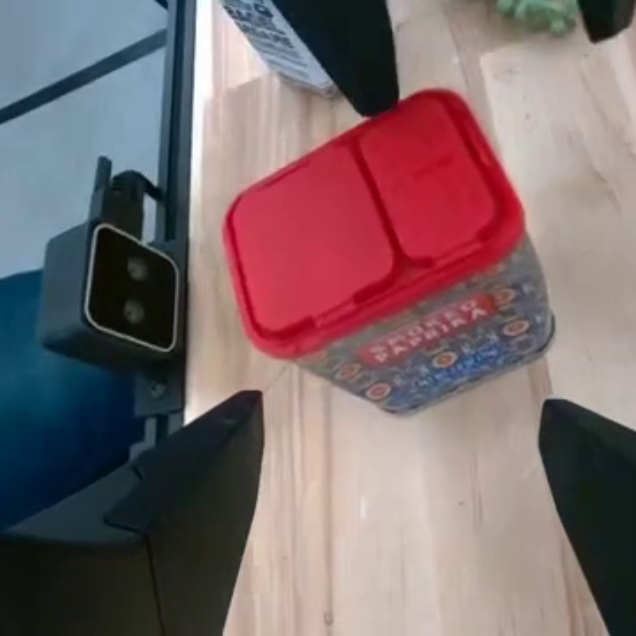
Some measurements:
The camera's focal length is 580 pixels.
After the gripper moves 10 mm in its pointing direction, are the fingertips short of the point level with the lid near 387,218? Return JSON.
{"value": true}
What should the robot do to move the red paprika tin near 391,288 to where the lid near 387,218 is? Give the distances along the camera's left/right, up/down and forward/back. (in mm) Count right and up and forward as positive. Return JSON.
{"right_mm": -1, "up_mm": 15, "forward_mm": 3}
